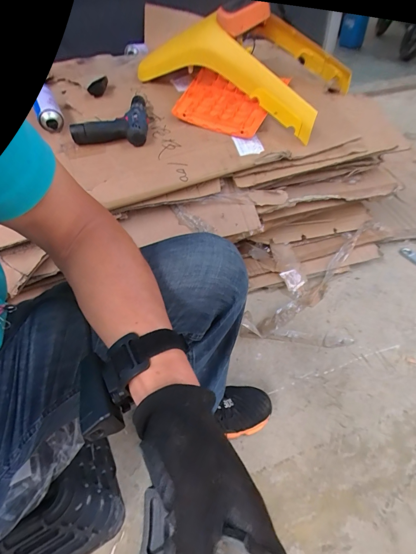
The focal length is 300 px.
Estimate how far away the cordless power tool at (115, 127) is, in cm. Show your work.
Opposite edges: (73, 141), (146, 108)
Physical size across the view ≈ 21.6 cm
Size in pixels = √((146 − 73)² + (141 − 108)²) = 80 px
Depth = focal length × physical size / size in pixels = 300 × 21.6 / 80 = 81.0 cm
